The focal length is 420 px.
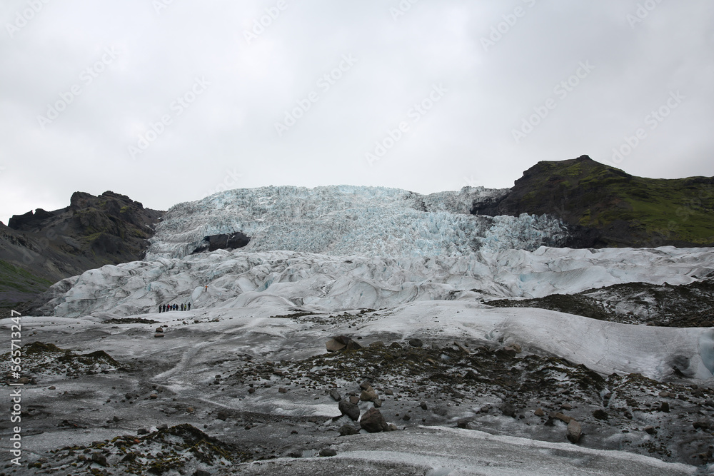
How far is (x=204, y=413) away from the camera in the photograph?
900 cm

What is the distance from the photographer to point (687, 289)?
73.4ft

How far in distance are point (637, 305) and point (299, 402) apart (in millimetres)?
19912

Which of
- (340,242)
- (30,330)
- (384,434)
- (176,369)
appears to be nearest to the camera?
(384,434)

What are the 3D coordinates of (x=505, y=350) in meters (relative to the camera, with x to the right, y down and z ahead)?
(4.77, 3.63, 13.51)

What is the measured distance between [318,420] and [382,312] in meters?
14.7

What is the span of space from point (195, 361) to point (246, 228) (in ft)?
198

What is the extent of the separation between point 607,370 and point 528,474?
8.79m

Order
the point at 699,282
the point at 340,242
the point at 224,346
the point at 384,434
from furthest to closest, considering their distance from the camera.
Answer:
the point at 340,242
the point at 699,282
the point at 224,346
the point at 384,434

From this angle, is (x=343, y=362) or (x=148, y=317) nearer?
(x=343, y=362)

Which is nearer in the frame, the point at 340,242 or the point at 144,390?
the point at 144,390

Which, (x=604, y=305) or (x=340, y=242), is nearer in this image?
(x=604, y=305)

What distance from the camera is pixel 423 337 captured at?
15.7 m

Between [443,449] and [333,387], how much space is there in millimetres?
4211

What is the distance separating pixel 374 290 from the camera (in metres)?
32.0

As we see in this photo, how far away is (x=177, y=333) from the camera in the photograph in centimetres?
1905

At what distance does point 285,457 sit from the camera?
257 inches

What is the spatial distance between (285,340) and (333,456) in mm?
11464

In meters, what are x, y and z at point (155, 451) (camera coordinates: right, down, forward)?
(-2.92, 3.09, 6.07)

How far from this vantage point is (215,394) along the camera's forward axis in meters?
10.5

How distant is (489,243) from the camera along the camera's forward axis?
62.7 metres

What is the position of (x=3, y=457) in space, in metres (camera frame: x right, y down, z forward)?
(-4.75, 2.95, 5.64)

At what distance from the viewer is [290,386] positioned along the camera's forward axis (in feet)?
35.2
